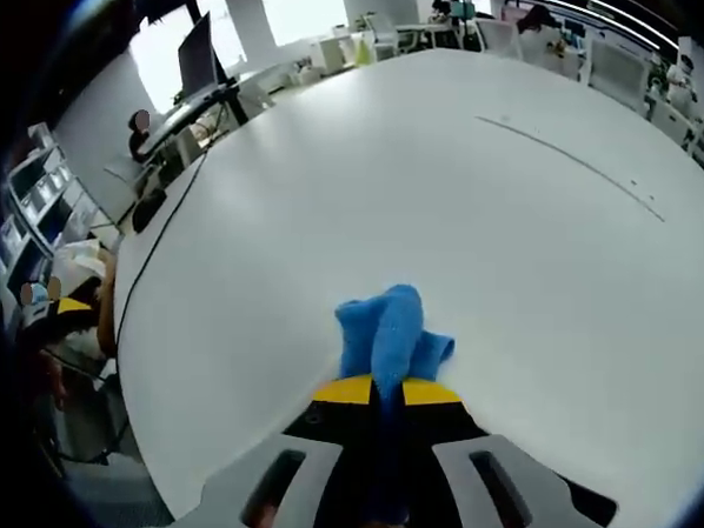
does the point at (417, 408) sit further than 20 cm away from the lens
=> no
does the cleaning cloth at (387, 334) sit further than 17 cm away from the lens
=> no
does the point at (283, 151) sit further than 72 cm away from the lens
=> no
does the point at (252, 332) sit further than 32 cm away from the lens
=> no
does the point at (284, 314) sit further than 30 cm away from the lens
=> no
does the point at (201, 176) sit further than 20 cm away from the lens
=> yes
